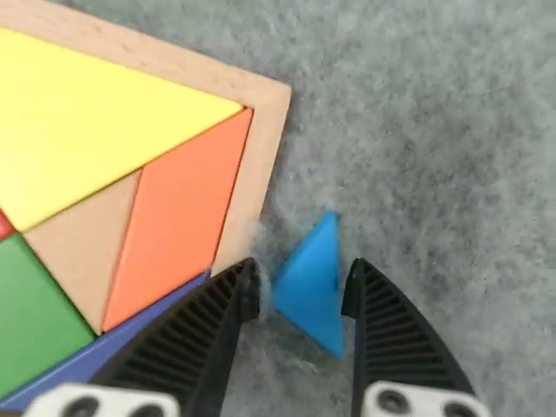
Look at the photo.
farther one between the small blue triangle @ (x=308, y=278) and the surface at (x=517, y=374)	the surface at (x=517, y=374)
